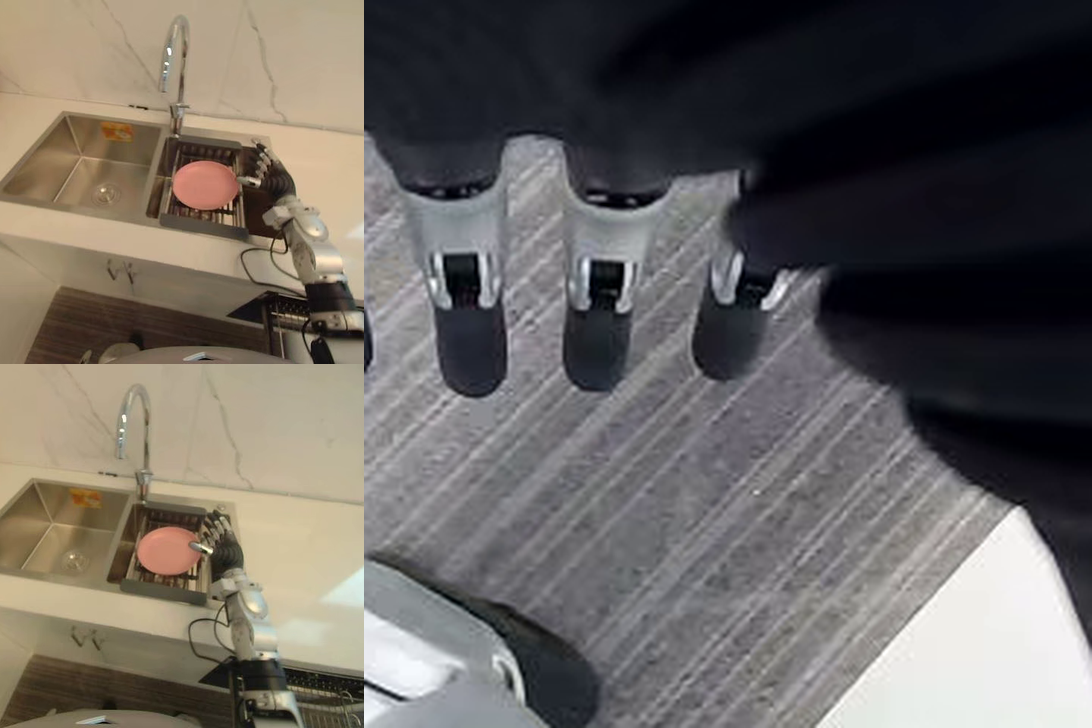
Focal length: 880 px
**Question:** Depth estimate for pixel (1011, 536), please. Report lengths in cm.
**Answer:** 64.6 centimeters

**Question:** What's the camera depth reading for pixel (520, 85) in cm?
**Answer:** 8.2 centimeters

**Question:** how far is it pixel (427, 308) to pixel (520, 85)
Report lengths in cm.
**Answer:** 54.6 centimeters

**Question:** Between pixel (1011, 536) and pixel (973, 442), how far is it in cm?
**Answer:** 60.2 centimeters

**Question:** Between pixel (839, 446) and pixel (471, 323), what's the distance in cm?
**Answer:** 50.7 centimeters

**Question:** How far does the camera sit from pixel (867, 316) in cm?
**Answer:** 8.1 centimeters

